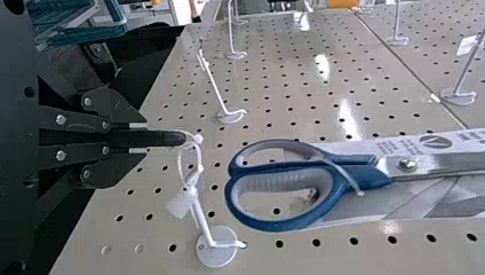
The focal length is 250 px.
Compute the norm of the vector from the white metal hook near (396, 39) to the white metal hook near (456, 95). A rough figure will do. 17 cm
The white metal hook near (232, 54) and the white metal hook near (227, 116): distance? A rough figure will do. 18 cm
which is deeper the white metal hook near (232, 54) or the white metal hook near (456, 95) The white metal hook near (232, 54)
